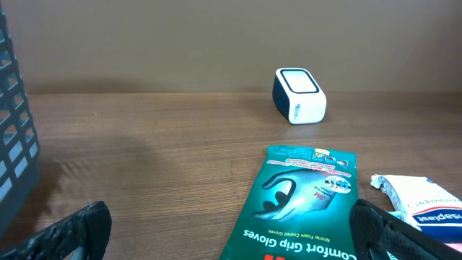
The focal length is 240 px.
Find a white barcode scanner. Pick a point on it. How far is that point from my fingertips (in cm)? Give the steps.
Where the fingertips would meet: pixel (230, 213), depth ≈ 9.5 cm
White barcode scanner: pixel (299, 97), depth ≈ 48.6 cm
Forward = object depth − fingertip depth = 48.6 − 9.5 = 39.1 cm
Right of the fingertips ≈ 13.9 cm
Down from the fingertips ≈ -10.3 cm
Distance = √(forward² + right² + down²) = √(39.1² + 13.9² + (-10.3)²) = 42.8 cm
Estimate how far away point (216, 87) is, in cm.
62.5
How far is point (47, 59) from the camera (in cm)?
52.3
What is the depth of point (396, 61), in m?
0.667
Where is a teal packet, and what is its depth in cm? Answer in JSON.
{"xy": [292, 226], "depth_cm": 26.4}
